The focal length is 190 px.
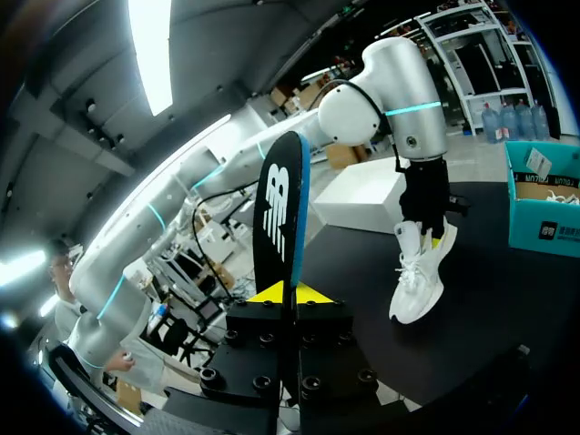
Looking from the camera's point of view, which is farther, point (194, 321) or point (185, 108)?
point (185, 108)

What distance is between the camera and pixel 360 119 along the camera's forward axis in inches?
9.37

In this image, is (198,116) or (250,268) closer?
(250,268)

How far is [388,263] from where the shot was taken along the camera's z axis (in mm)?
522

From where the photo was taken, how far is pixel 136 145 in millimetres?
3217

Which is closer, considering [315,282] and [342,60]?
[315,282]

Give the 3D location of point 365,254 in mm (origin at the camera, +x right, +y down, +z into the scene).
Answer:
(259, 127, 620)

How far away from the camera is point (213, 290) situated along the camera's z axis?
2.205 meters

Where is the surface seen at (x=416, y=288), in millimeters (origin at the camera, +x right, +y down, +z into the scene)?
(234, 134, 285)

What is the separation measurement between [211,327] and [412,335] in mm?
1842

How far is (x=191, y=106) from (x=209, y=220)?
9.753 ft

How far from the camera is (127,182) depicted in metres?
3.458

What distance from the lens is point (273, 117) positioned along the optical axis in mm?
4820

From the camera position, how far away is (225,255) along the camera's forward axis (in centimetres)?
374.7

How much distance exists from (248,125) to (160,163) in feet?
8.136

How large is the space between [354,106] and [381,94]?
4.8 cm

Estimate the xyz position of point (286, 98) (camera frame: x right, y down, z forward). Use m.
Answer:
(-0.097, -2.998, 4.219)

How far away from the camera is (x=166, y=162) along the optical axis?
3.851m

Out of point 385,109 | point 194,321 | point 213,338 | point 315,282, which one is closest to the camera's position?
point 385,109

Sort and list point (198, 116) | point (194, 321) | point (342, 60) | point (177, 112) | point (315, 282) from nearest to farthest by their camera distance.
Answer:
1. point (315, 282)
2. point (194, 321)
3. point (342, 60)
4. point (177, 112)
5. point (198, 116)

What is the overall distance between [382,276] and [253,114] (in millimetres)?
5240

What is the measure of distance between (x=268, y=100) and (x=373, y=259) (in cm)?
544.4

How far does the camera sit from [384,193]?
1.848 feet
